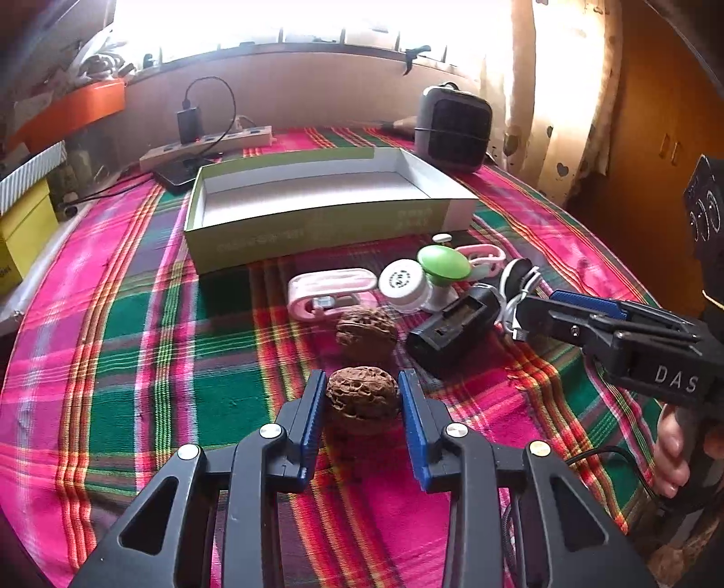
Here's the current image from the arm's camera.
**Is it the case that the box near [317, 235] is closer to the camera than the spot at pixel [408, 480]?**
No

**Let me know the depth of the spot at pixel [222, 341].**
13.9 centimeters

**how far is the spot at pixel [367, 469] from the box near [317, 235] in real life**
15.1 centimeters

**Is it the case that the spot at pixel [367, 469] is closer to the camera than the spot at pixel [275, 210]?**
Yes

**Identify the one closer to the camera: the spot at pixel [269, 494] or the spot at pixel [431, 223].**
The spot at pixel [269, 494]

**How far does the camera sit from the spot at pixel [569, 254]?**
25.8 centimeters

